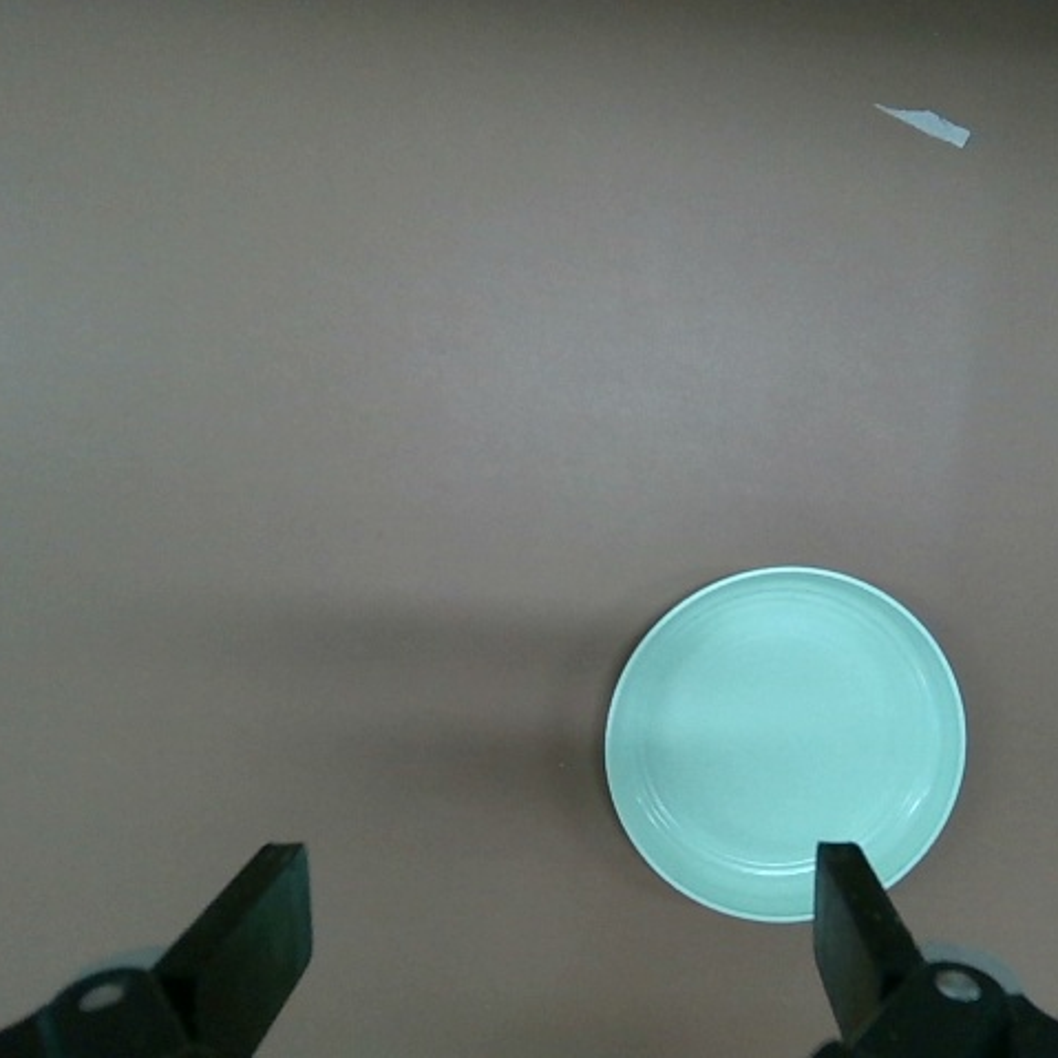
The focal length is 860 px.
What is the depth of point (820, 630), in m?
0.480
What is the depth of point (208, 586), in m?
0.478
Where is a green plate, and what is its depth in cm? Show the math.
Position in the image: (785, 716)
Edges: (616, 810), (949, 673)
Size in pixels = √((949 - 616)² + (810 - 673)²) = 360 px
Actual size ≈ 19.6 cm
Depth = focal length × actual size / size in pixels = 860 × 19.6 / 360 = 46.8 cm
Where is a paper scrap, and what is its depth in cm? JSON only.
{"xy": [933, 124], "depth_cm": 47.2}
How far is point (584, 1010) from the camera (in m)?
0.497
